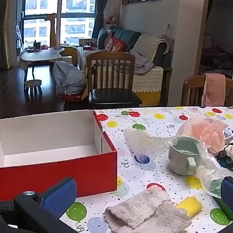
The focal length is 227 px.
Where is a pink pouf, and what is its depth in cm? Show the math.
Location: (207, 131)
Edge pixels: (185, 121), (225, 141)
Size in the image = sqrt((225 - 185)^2 + (141 - 121)^2) = 45 px
True size: about 12.6 cm
Distance from the camera = focal length * true size / size in the image = 227 * 12.6 / 45 = 63.6 cm
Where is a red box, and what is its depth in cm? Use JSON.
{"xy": [49, 156], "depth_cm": 56.4}
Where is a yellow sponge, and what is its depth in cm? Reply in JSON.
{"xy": [189, 205], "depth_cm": 43.4}
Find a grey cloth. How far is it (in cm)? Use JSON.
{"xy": [145, 214], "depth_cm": 40.3}
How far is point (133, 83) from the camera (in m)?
2.181
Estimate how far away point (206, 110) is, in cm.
96.0
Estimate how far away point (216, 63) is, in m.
3.700
